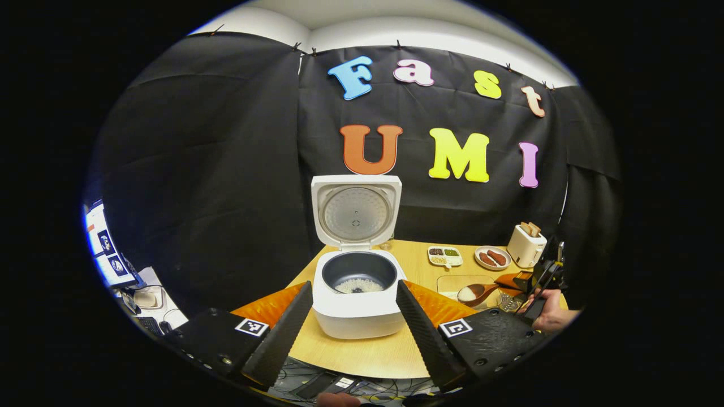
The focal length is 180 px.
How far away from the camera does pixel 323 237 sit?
18.81 inches

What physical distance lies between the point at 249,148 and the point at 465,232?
3.746ft

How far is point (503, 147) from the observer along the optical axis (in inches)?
26.17

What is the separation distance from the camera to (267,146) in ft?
2.327

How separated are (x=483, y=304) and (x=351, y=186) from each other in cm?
53.4

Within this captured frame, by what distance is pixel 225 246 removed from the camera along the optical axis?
592mm

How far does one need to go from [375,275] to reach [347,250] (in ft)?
0.391

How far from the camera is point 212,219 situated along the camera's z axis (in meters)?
0.537

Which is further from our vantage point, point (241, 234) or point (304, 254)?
point (304, 254)

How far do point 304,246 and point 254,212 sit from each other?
390mm

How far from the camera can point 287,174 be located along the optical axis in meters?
0.830

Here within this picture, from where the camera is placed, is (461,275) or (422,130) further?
(422,130)

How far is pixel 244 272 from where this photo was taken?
67.1cm

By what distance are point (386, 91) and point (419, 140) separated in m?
0.341

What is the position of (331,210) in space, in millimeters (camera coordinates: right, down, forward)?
(-70, 18, 450)

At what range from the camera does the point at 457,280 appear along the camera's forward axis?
0.505 m

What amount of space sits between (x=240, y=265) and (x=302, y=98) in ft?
3.332

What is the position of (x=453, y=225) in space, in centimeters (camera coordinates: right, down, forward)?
(48.2, 12.1, 82.9)

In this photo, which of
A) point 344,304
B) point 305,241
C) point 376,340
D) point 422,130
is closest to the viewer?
point 344,304

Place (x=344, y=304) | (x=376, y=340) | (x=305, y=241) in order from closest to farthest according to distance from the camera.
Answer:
(x=344, y=304)
(x=376, y=340)
(x=305, y=241)

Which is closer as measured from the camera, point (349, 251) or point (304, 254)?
point (349, 251)

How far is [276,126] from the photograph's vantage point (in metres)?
0.723

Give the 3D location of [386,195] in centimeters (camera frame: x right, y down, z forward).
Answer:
(6.4, -2.4, 43.6)
